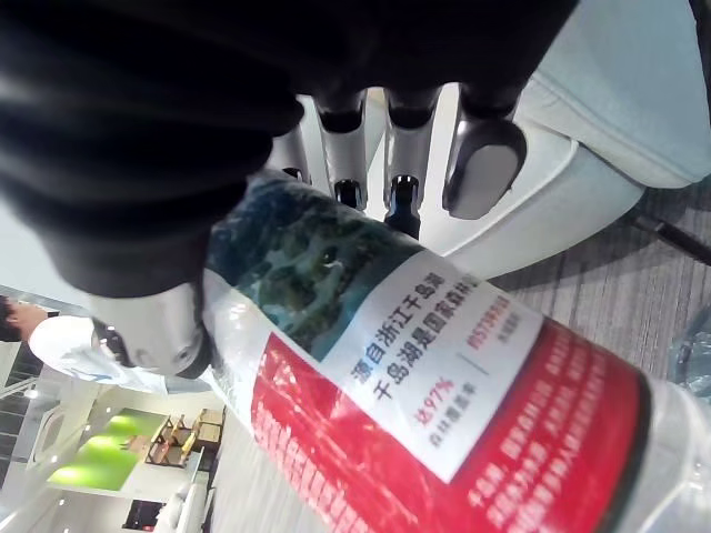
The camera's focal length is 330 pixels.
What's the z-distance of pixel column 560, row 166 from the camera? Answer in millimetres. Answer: 351 millimeters
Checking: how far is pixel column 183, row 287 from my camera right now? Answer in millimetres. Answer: 67 millimeters
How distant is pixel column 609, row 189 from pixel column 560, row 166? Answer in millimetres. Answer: 73 millimeters
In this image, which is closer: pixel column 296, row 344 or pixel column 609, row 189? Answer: pixel column 296, row 344
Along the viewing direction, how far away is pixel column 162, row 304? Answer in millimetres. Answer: 66 millimeters
